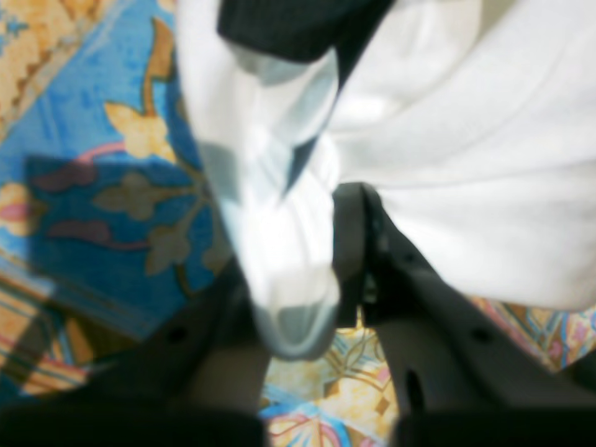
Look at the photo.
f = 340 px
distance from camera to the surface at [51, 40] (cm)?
About 8.7 centimeters
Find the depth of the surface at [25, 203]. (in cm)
About 9.2 centimeters
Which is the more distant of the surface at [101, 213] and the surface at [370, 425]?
The surface at [370, 425]
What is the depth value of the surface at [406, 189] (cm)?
About 13.2 centimeters
